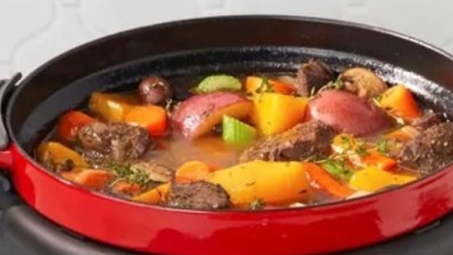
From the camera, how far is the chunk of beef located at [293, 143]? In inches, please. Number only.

60

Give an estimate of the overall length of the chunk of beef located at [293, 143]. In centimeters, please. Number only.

6

